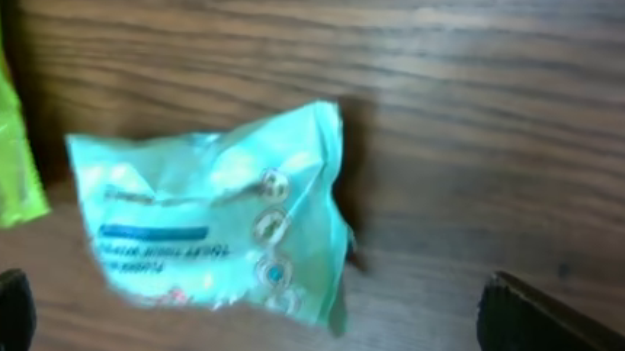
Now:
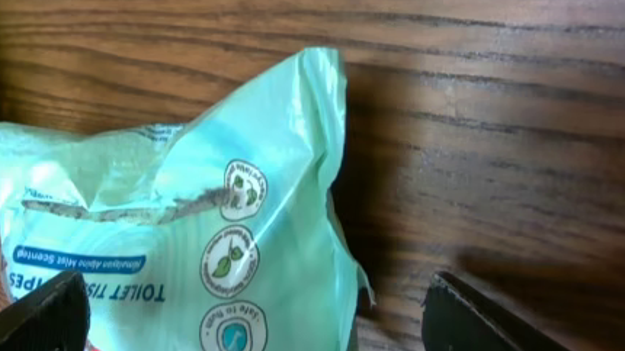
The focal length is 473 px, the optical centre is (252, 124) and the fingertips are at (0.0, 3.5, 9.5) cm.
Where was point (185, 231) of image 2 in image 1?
[236, 211]
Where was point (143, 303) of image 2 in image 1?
[213, 256]
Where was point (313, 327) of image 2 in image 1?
[320, 264]
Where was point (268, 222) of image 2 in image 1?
[295, 204]
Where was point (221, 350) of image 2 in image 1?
[268, 280]
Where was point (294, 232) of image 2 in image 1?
[309, 208]
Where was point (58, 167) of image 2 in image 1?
[132, 168]
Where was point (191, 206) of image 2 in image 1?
[237, 195]
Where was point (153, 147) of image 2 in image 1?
[194, 151]
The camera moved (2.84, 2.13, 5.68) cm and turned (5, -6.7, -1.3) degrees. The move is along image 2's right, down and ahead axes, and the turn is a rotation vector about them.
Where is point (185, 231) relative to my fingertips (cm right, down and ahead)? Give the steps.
Same point in image 1: (236, 211)
Lens distortion: small
Corrected for the turn = (236, 211) rotated by (-5, 6.7, 1.3) degrees = (289, 255)
Parallax in x = 289 − 185 = 104 px
Pixels from centre = 289 − 252 = 37 px
Depth = (focal length × move right − pixels from centre × move ahead) ÷ parallax = (473 × 2.84 − 37 × 5.68) ÷ 104 = (1343.32 − 210.16) ÷ 104 = 1133.16 ÷ 104 = 10.9 cm
Right of the camera = (x − centre x) × depth ÷ focal length = (185 − 252) × 10.9 ÷ 473 = -1.5 cm
Down from the camera = (y − centre y) × depth ÷ focal length = (231 − 124) × 10.9 ÷ 473 = 2.5 cm
Offset = (right, down, depth) − fingertips = (-1.5, 2.5, 10.9) − (0.0, 3.5, 9.5) = (-1.5, -1.0, 1.4) cm
Between the fingers? no
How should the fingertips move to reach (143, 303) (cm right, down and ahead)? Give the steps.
Same point in image 1: (213, 256)
Lens distortion: small
Corrected for the turn = (213, 256) rotated by (-5, 6.7, 1.3) degrees = (265, 301)
Parallax in x = 265 − 143 = 122 px
Pixels from centre = 265 − 252 = 13 px
Depth = (focal length × move right − pixels from centre × move ahead) ÷ parallax = (473 × 2.84 − 13 × 5.68) ÷ 122 = (1343.32 − 73.84) ÷ 122 = 1269.48 ÷ 122 = 10.4 cm
Right of the camera = (x − centre x) × depth ÷ focal length = (143 − 252) × 10.4 ÷ 473 = -2.4 cm
Down from the camera = (y − centre y) × depth ÷ focal length = (303 − 124) × 10.4 ÷ 473 = 3.9 cm
Offset = (right, down, depth) − fingertips = (-2.4, 3.9, 10.4) − (0.0, 3.5, 9.5) = (-2.4, 0.4, 0.9) cm
Between the fingers? maybe
